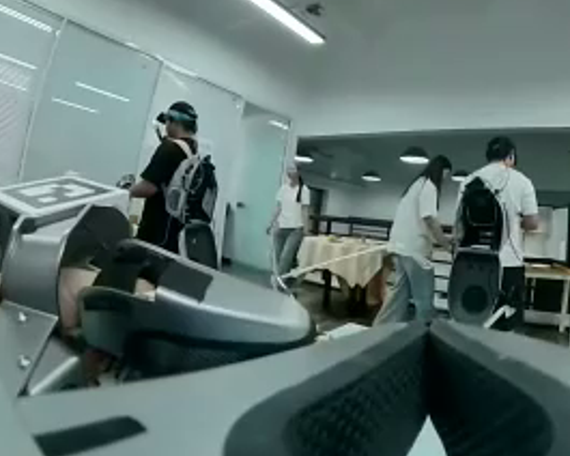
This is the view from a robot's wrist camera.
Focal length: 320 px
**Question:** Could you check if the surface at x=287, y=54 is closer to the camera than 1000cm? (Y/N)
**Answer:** Y

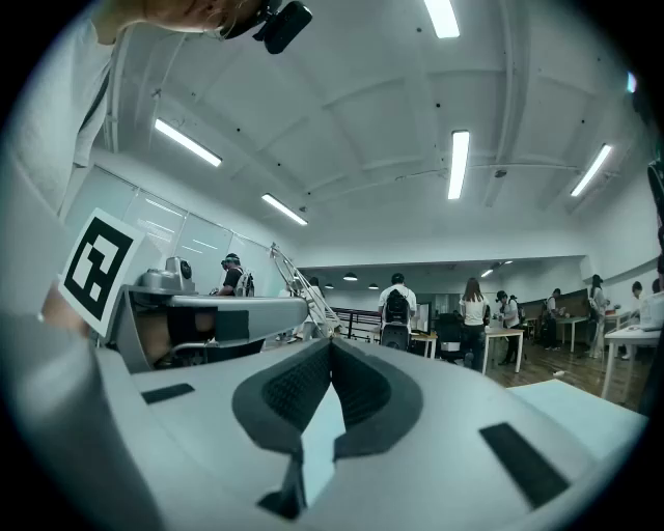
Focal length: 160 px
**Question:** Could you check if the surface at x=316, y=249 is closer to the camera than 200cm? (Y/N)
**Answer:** N

